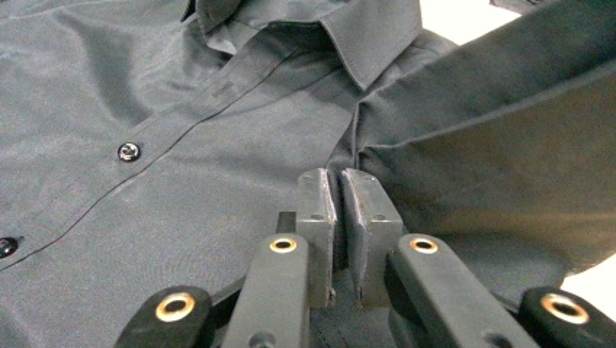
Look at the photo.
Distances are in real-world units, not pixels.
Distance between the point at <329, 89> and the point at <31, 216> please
177 mm
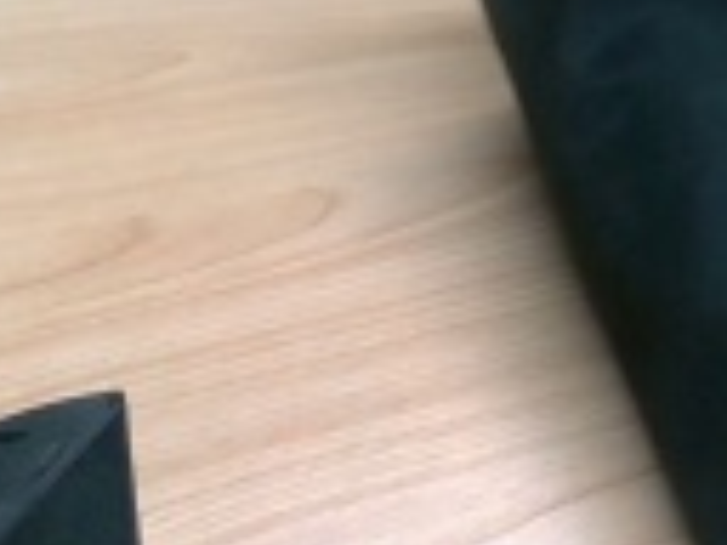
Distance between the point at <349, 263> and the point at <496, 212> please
39 mm
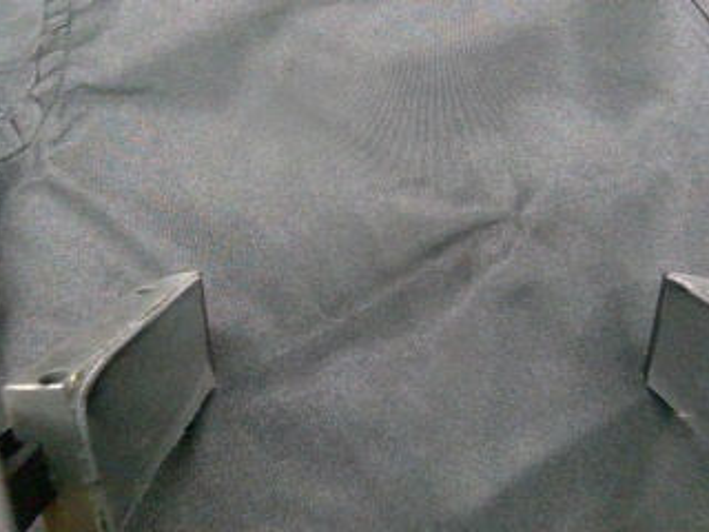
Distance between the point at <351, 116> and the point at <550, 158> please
66 mm
